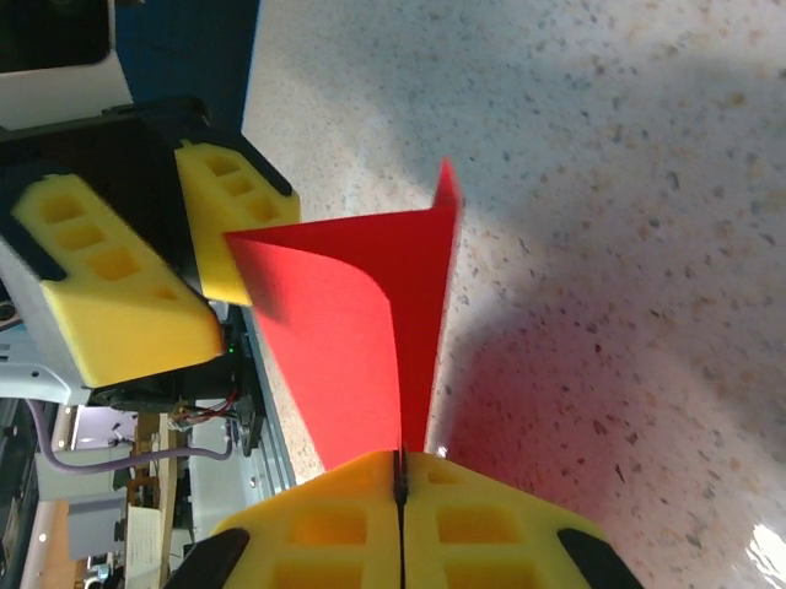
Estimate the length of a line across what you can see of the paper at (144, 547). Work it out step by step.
Real size ≈ 13.1 cm
Endpoints: (125, 547), (161, 548)
Size in the image = √((161 - 125)² + (548 - 547)²) = 36 px
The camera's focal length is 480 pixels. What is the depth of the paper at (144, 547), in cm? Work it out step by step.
Depth = focal length × real size / size in the image = 480 × 13.1 / 36 = 174.7 cm
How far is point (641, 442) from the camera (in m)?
0.117
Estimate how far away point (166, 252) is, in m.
0.184
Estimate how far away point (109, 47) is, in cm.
14.7
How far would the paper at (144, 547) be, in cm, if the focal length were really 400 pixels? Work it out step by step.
Depth = focal length × real size / size in the image = 400 × 13.1 / 36 = 145.6 cm
